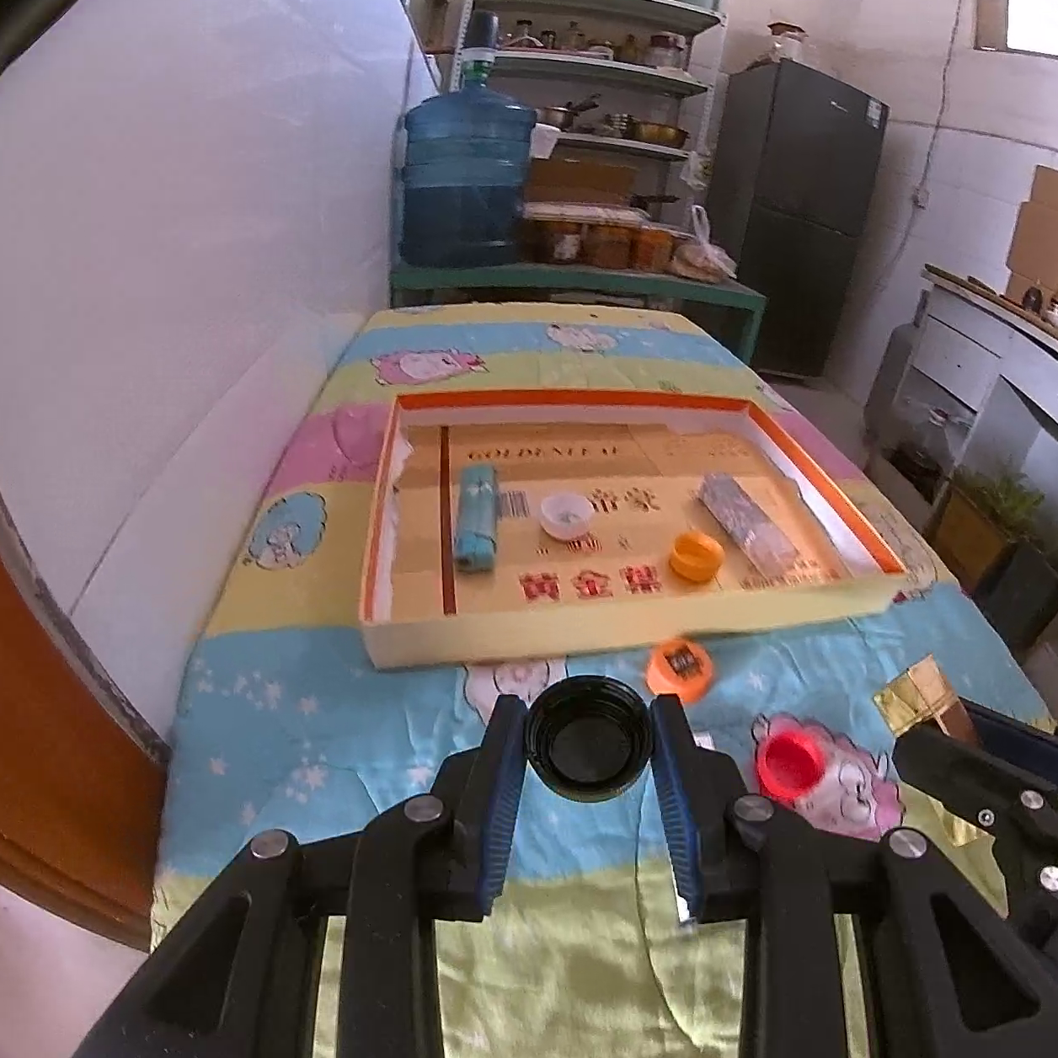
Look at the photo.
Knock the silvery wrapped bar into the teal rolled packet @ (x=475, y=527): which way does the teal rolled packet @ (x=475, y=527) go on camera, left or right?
Left

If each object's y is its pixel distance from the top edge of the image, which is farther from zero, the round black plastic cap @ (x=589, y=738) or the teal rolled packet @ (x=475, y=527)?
The round black plastic cap

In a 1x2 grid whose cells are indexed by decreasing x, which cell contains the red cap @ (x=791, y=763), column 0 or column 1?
Column 0

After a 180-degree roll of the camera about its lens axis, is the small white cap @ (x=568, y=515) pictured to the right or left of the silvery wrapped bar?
Right

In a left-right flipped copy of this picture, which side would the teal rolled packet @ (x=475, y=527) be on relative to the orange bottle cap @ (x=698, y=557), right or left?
Right

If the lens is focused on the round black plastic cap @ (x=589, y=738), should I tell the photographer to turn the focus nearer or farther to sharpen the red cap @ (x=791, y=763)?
Farther

